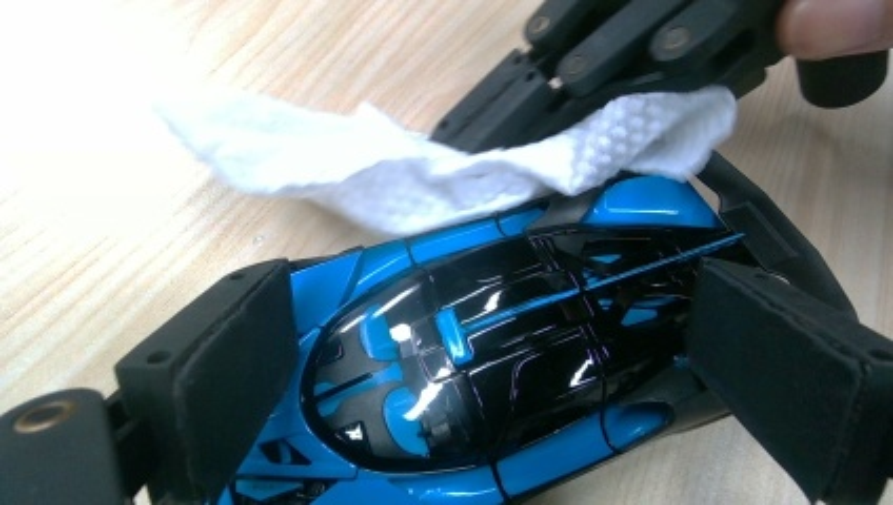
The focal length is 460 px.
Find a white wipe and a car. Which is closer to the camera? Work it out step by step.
White wipe: at (405, 184), depth ≈ 11.8 cm
Car: at (493, 362), depth ≈ 8.9 cm
Depths: 8.9 < 11.8
Answer: car
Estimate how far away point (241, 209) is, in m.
0.143
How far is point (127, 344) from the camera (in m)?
0.120
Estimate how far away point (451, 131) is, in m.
0.130
